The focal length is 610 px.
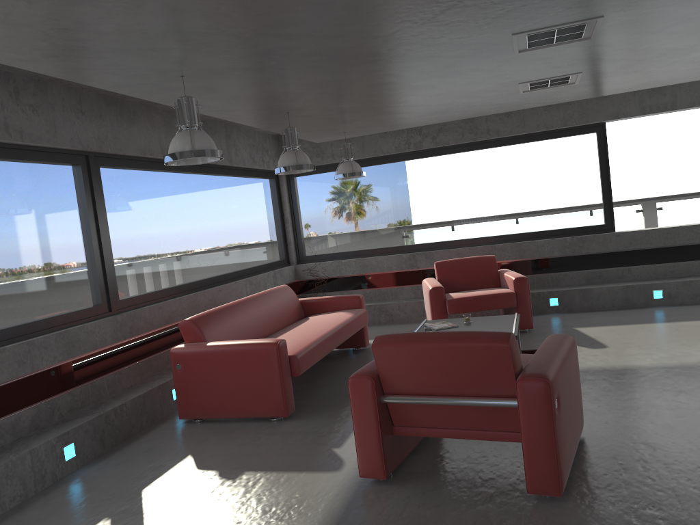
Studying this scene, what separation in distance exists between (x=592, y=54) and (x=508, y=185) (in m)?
3.91

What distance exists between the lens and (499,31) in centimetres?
384

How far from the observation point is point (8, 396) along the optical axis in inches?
170

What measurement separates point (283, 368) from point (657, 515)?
287 centimetres

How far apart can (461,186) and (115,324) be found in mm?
5331

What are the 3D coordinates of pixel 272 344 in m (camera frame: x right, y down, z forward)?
(-0.63, 0.67, 4.90)

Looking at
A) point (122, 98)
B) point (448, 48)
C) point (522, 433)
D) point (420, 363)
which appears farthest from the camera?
point (122, 98)

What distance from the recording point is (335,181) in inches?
371

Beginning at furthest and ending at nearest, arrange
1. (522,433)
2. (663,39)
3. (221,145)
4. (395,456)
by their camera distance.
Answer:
(221,145)
(663,39)
(395,456)
(522,433)

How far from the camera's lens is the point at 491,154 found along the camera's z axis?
8.71 meters

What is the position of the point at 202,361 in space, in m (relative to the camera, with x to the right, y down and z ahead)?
(-1.24, 0.83, 5.09)

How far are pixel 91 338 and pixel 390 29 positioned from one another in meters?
3.54

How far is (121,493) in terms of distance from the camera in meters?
3.91

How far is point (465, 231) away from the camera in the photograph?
8.92 meters

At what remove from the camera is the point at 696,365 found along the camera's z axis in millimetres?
5112

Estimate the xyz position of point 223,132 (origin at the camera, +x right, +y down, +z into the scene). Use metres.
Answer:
(-1.62, -1.65, 7.73)

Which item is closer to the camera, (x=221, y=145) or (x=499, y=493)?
(x=499, y=493)

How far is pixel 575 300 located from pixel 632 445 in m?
4.56

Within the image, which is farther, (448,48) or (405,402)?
(448,48)

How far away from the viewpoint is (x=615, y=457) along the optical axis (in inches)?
140

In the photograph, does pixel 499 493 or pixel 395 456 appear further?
pixel 395 456

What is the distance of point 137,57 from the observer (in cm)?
347

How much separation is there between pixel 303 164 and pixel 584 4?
2799mm
